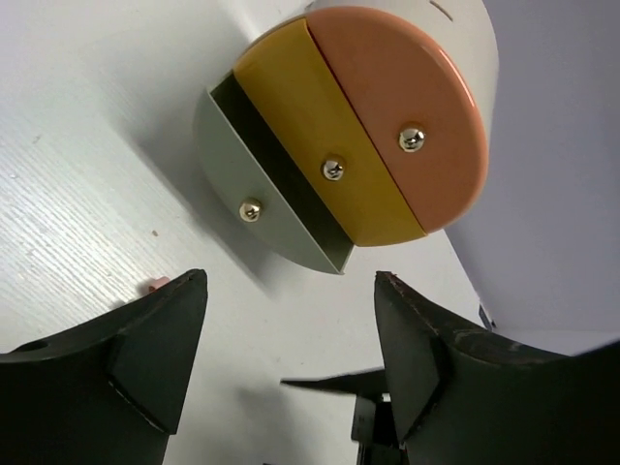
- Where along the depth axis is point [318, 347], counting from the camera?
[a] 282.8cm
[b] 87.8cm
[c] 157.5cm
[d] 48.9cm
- [d]
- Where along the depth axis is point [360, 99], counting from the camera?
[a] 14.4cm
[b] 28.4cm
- [b]
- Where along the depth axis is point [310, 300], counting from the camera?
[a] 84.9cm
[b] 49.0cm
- [b]
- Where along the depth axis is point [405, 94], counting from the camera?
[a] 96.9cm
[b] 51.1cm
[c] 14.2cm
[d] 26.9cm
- [d]
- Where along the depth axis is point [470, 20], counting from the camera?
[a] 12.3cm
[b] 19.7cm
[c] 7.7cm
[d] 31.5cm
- [d]
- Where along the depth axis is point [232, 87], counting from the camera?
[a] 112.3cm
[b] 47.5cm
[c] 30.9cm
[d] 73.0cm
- [c]
